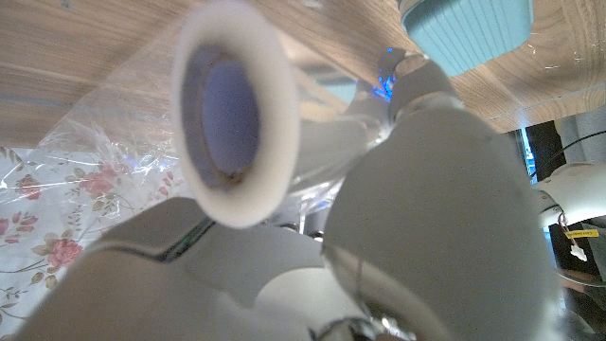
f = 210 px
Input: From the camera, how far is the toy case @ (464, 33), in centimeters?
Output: Seen from the camera, the toy case @ (464, 33) lies at a depth of 17.9 cm.
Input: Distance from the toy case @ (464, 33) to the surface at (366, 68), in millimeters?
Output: The estimated distance from the toy case @ (464, 33) to the surface at (366, 68) is 131 mm.
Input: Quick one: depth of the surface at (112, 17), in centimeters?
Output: The depth of the surface at (112, 17) is 18.8 cm.
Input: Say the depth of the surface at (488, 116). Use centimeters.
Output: The z-distance from the camera to the surface at (488, 116) is 52.6 cm.
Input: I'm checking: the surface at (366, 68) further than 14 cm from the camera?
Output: Yep.
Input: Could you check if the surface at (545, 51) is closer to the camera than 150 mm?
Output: Nope.
